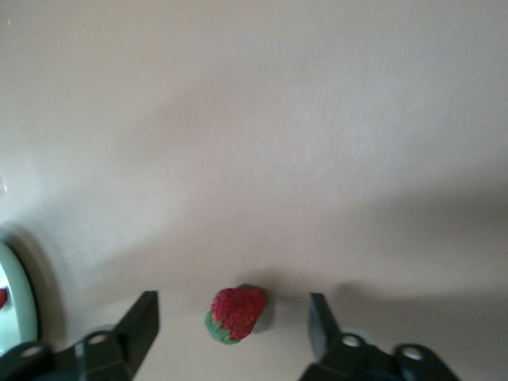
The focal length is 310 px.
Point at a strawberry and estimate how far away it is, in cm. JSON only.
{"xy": [236, 307], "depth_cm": 16.6}
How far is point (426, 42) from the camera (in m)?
0.132
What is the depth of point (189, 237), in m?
0.213
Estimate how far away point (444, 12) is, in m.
0.128
